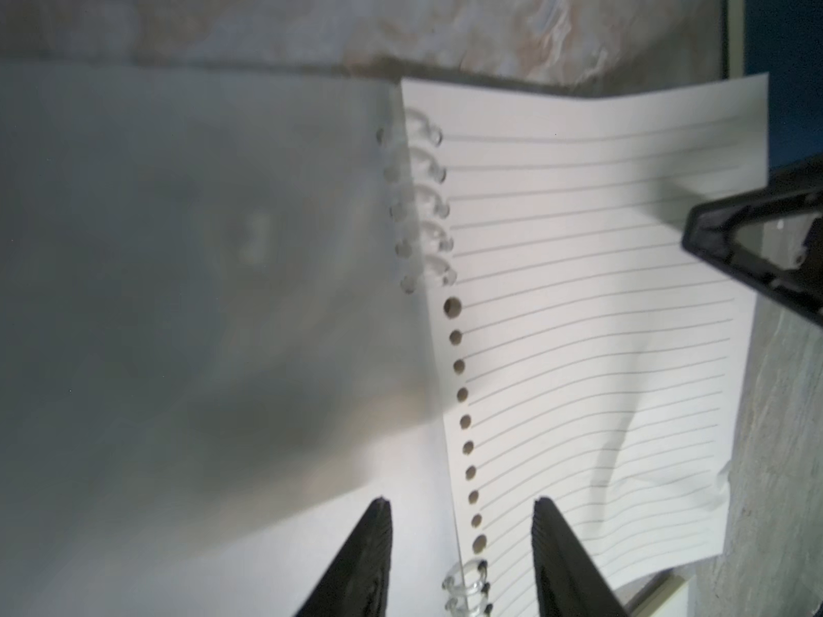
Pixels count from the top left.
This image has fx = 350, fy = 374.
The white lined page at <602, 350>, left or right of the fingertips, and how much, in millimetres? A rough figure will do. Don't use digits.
Right by sixty-four millimetres
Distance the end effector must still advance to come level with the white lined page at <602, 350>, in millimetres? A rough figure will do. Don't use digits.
Sixty-nine millimetres
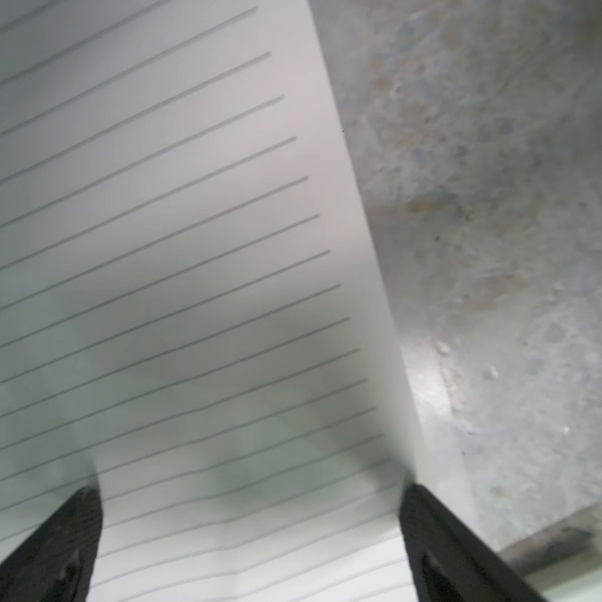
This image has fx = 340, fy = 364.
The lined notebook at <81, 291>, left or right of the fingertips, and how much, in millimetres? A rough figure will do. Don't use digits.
Left by forty-five millimetres
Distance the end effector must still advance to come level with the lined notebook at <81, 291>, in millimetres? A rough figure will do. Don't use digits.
Twenty millimetres
